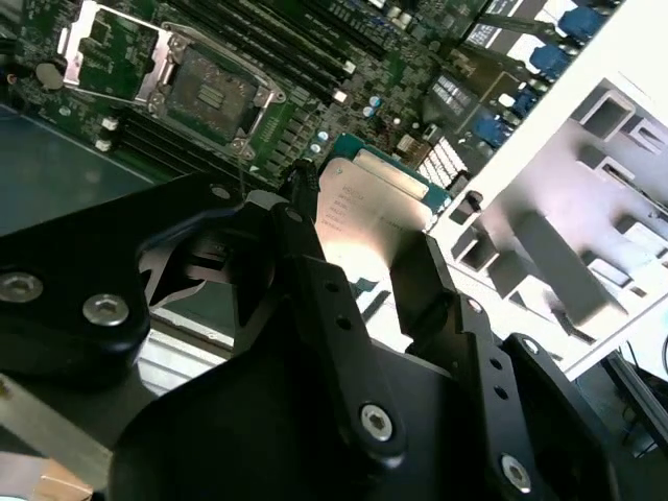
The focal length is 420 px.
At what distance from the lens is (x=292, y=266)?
92mm

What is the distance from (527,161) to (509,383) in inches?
5.47

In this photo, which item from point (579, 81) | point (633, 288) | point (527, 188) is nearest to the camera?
point (579, 81)

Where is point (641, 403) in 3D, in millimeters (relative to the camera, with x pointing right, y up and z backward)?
(869, -440, -1150)

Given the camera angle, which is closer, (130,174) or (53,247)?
(53,247)

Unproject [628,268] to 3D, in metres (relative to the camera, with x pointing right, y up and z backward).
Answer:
(0.305, -0.022, -0.422)

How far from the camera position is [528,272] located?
0.385 m

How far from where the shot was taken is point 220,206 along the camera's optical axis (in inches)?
4.05

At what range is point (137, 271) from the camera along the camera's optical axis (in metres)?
0.075

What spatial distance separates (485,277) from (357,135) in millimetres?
210

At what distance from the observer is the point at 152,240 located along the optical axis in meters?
0.084

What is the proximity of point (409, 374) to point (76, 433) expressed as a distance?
0.198 ft

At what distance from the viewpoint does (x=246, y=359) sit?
0.241 feet

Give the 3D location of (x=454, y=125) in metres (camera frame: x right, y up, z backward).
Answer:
(0.071, 0.071, -0.241)

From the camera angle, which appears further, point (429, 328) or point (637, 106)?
point (637, 106)

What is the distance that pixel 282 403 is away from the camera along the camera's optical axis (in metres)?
0.068

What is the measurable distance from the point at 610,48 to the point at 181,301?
266mm

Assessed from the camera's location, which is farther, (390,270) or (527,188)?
(527,188)

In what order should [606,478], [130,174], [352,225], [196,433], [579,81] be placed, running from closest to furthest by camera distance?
[196,433] < [606,478] < [352,225] < [579,81] < [130,174]

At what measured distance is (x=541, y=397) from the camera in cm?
10.2

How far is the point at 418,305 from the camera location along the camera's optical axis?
13.7cm

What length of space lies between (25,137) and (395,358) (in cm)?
35.6

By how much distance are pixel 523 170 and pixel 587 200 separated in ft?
0.238
